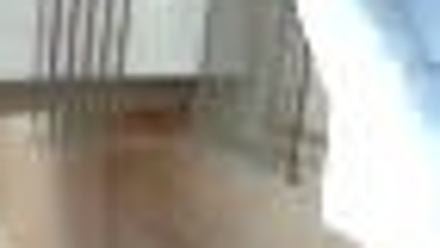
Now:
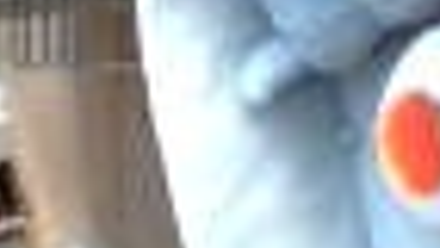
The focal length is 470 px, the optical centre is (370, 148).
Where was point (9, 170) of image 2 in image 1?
out of view
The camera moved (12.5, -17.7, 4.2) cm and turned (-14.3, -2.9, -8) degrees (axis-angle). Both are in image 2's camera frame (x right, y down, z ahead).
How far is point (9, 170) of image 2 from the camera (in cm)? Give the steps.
In image 1: out of view, so can't triangulate
Depth ≈ 507.8 cm
